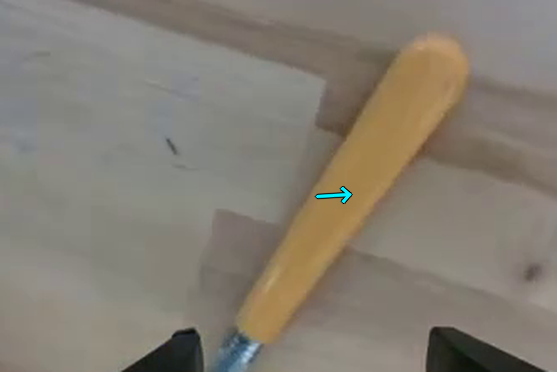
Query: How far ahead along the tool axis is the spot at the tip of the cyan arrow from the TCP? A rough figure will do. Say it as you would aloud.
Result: Two inches.
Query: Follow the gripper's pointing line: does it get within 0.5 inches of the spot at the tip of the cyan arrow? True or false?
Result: False.
